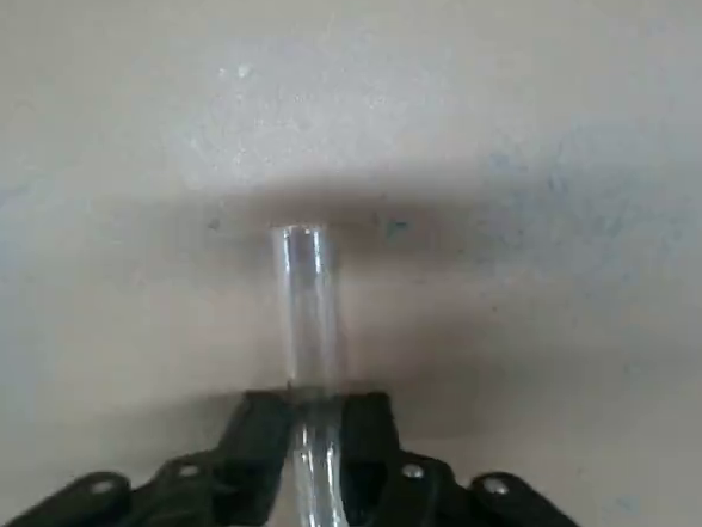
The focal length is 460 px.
Query: Measure the thermometer at (305, 302) to the spot at pixel (604, 418), straight line. (Unit: cm) Reply in plain English.
Result: Around 11.5cm, point to point.
Query: Give me the range from the camera to the spot at pixel (624, 439). (Unit: cm) Reply in plain English.
Result: About 16.5cm from the camera.
Query: What depth would a depth sensor at the camera report for the spot at pixel (54, 203)? (Unit: cm) Reply in plain English.
Result: It's about 15.4cm away.
Query: Along the viewing direction, how far away is the thermometer at (305, 302)? (Unit: cm) Reply in plain English.
Result: Around 15.6cm.
Query: the depth at the spot at pixel (103, 96)? (Unit: cm) Reply in plain English.
Result: Close to 14.8cm.
Query: How far does the camera sit from the spot at pixel (186, 40)? (Unit: cm) Reply in plain English.
Result: It's about 14.5cm away.
Query: is the spot at pixel (400, 169) closer than 30cm to the camera
Return a boolean.
Result: True
